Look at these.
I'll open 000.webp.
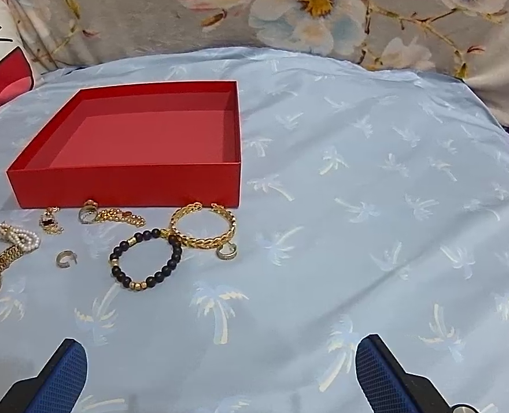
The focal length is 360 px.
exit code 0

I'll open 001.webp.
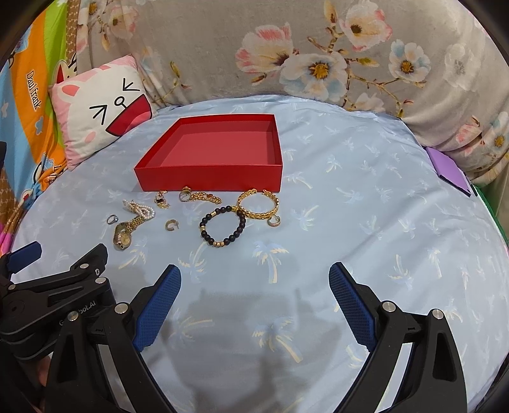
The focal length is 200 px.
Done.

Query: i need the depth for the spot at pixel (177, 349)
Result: 149 mm.
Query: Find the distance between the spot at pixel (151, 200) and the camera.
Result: 297 mm.
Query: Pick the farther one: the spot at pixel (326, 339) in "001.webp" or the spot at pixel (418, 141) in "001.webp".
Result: The spot at pixel (418, 141) in "001.webp".
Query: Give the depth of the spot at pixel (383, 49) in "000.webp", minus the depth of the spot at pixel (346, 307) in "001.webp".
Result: 569 mm.
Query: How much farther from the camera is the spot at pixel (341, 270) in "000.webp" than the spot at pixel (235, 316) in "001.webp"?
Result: 115 mm.
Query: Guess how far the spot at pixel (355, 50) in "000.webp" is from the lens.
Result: 668 mm.
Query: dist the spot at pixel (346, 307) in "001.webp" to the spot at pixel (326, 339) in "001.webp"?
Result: 107 mm.
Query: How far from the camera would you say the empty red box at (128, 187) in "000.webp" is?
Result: 328 mm.
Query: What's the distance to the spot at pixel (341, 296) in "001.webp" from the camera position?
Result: 93 mm.
